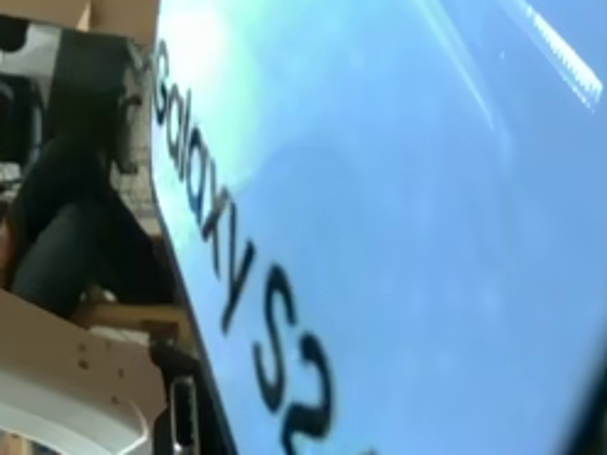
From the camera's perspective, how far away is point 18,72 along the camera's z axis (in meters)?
3.34

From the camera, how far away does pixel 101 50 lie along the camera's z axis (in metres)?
3.44

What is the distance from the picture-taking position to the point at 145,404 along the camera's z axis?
41.6cm

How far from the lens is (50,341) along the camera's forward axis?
14.69 inches

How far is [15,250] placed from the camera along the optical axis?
1813mm

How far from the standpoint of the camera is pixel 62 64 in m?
3.38

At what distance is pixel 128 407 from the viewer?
0.41 meters
